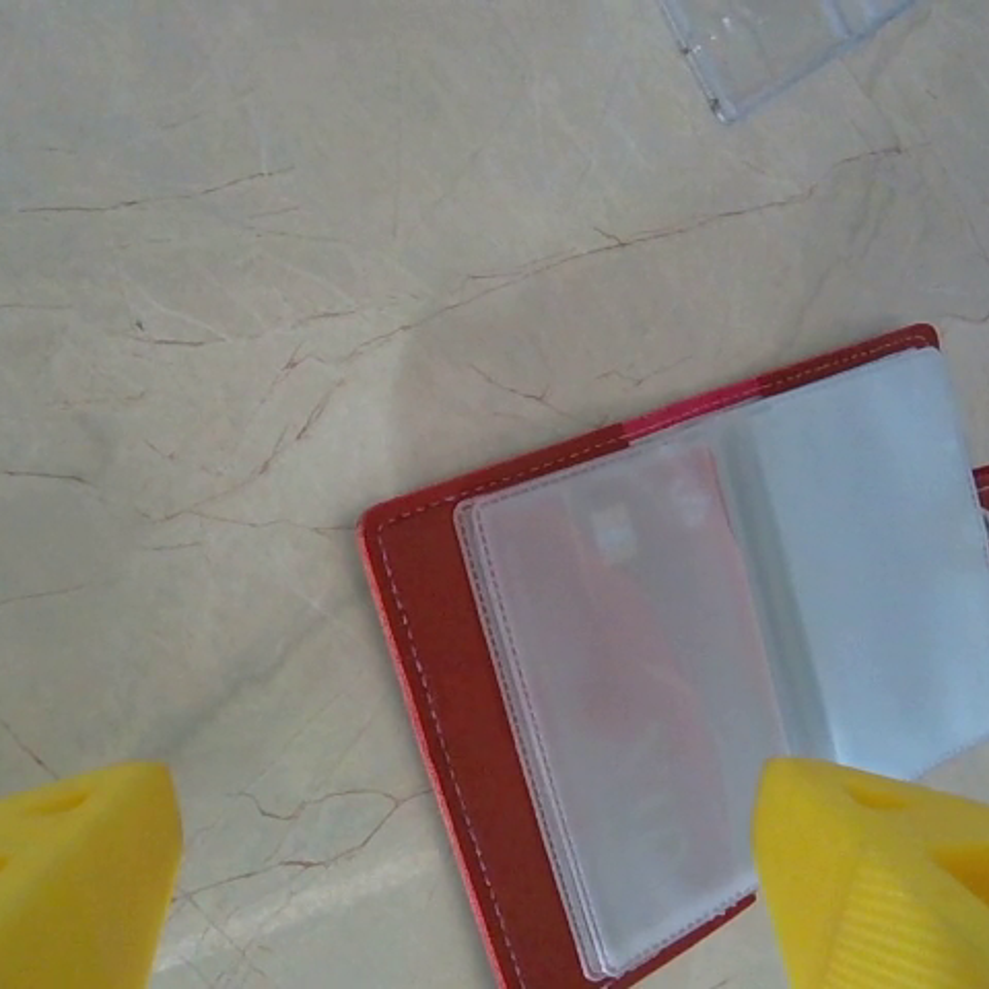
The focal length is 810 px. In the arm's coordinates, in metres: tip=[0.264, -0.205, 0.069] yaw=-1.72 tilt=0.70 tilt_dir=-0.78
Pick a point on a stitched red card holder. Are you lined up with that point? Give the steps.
Stitched red card holder: at (536, 895)
Going straight down, the gripper lands at: (327, 727)
Gap right in the picture ≈ 0.038 m
Gap up in the picture ≈ -0.033 m
Picture right, in the arm's axes = (cos(yaw), sin(yaw)) = (cos(-1.72), sin(-1.72)) = (-0.149, -0.989)
Picture up, in the arm's axes = (-sin(yaw), cos(yaw)) = (0.989, -0.149)
Move = gap right × picture right + gap up × picture up = 0.038 × (-0.149, -0.989) + (-0.033) × (0.989, -0.149) = (-0.038, -0.033) m
Goal = tip + move = (0.264, -0.205) + (-0.038, -0.033) = (0.226, -0.238) m
Length of the move = √((-0.038)² + (-0.033)²) = 0.050 m
Lined up (within 0.02 m)? 0.050 ≥ 0.02, so no
